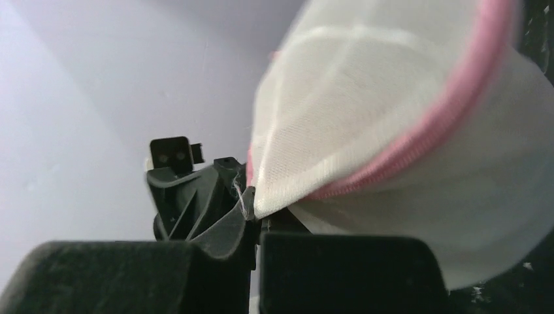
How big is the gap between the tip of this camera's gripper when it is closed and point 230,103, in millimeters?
590

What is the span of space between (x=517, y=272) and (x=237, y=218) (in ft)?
0.85

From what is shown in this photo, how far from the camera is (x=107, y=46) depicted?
66.6cm

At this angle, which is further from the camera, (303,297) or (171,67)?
(171,67)

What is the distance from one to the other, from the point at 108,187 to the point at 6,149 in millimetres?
231

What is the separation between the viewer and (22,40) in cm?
63.8

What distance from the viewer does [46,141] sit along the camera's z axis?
652mm

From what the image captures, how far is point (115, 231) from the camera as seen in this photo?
68.2 centimetres

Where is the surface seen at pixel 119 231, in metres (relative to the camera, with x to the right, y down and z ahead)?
(-0.385, 0.175, 0.683)

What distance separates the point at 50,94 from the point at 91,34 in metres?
0.17

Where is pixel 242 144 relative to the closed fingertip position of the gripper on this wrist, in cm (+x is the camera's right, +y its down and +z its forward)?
(-8.0, -5.7, 56.6)

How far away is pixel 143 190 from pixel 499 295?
685mm

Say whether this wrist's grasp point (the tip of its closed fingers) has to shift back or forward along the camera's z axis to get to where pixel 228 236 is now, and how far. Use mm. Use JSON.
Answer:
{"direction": "back", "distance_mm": 68}

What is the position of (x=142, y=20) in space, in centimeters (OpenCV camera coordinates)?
(-32.4, -33.4, 67.4)

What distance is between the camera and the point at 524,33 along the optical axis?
0.765 feet

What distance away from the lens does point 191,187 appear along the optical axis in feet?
0.68

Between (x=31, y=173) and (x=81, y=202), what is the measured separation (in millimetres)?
126

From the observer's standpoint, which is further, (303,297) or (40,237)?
(40,237)

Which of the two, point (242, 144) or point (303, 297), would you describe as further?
point (242, 144)

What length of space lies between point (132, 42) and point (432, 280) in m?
0.80

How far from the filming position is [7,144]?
638 mm

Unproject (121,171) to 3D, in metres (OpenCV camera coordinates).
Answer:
(-0.377, 0.027, 0.679)

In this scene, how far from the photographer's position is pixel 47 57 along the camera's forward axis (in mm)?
647

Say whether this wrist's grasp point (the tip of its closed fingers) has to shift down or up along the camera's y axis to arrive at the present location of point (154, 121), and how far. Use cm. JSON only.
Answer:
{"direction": "up", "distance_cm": 11.1}

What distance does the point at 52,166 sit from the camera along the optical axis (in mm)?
655
